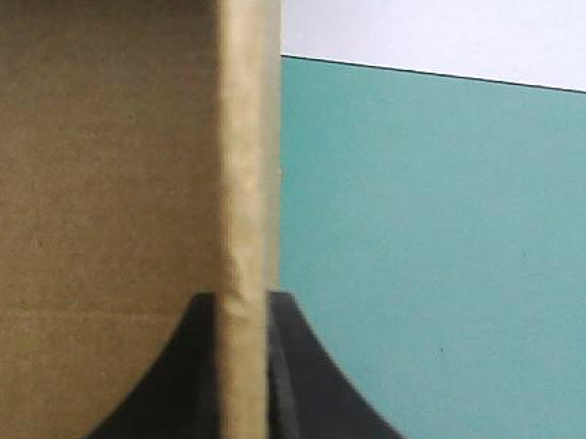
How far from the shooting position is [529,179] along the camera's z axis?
48.3 centimetres

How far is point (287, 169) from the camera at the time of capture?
1.636 feet

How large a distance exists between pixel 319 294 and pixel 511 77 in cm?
22.0

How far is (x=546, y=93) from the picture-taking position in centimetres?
51.0

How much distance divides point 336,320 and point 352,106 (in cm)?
16.5

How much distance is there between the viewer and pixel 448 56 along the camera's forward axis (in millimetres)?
526

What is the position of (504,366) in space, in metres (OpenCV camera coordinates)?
(0.127, 0.089, 0.437)

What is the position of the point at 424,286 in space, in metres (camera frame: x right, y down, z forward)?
(0.086, 0.043, 0.460)

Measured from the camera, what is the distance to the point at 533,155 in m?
0.490

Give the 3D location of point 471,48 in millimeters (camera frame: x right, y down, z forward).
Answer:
(136, -132, 527)

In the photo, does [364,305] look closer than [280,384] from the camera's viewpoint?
No

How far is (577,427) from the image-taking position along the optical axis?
1.382 ft

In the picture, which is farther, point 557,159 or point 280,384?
point 557,159

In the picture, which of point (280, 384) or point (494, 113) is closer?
point (280, 384)

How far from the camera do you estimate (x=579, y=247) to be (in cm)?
46.3

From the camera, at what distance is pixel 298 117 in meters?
0.516

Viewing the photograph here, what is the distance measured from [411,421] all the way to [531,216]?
159 mm

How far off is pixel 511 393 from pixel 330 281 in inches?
4.94

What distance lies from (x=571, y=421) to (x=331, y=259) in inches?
6.59

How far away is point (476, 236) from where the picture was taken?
1.542 ft

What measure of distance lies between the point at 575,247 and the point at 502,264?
47mm
